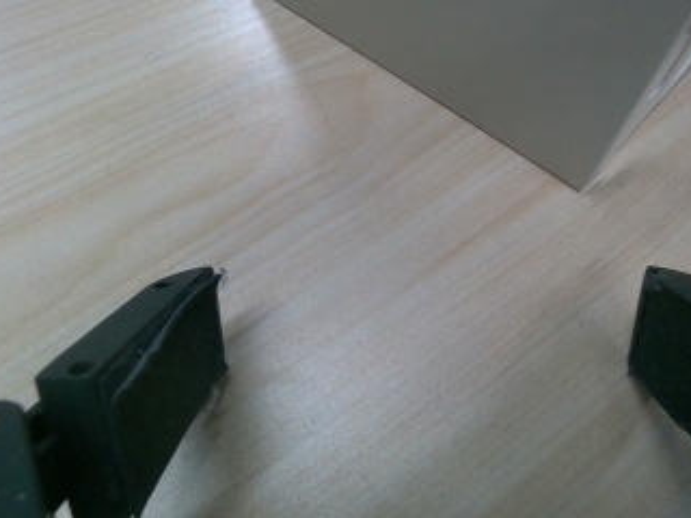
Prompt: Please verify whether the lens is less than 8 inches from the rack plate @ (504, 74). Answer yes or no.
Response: yes

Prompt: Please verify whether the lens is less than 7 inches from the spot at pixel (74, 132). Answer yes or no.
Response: yes

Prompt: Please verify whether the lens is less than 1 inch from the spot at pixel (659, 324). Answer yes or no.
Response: no

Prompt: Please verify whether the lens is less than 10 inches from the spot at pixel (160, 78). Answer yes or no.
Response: yes

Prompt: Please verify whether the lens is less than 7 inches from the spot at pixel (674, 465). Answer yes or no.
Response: yes

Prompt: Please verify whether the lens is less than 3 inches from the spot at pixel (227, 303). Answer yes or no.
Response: no

